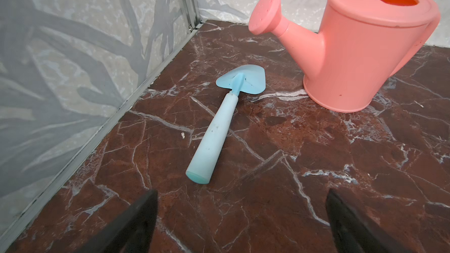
the trowel depth (from camera): 24 cm
